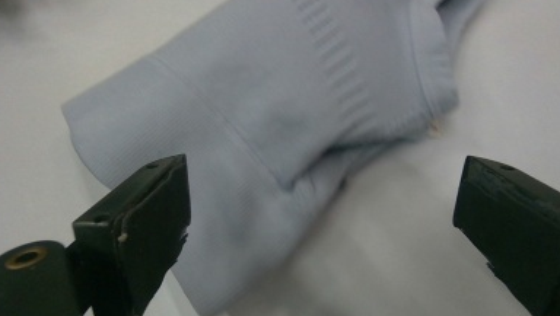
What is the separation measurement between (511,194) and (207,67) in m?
0.15

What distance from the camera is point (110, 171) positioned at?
0.15 m

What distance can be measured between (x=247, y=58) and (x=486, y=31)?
0.540ft

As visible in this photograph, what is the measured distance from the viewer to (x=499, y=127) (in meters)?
0.16

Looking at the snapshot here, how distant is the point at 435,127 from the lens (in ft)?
0.55

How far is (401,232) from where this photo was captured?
139 mm

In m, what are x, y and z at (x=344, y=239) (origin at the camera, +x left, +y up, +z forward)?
(-0.029, -0.036, 0.140)

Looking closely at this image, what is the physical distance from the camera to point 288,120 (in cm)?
15.9

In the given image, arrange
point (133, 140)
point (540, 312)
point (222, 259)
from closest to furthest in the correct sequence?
1. point (540, 312)
2. point (222, 259)
3. point (133, 140)

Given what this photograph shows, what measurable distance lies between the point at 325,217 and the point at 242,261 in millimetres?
42

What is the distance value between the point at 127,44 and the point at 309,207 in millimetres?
212

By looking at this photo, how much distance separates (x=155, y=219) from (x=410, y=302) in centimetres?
10.2

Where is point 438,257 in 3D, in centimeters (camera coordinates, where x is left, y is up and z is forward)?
(-6.6, -4.1, 13.0)

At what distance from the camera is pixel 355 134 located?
6.09 inches

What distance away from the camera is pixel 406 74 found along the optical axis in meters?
0.17

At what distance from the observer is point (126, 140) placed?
0.523 feet

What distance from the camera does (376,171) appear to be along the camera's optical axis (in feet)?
0.52

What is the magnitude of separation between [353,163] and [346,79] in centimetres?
4.5

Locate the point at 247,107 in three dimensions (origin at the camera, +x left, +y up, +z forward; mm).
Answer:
(17, 26, 164)

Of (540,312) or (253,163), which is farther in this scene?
(253,163)

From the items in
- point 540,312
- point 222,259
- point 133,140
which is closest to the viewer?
point 540,312

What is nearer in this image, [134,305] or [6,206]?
[134,305]
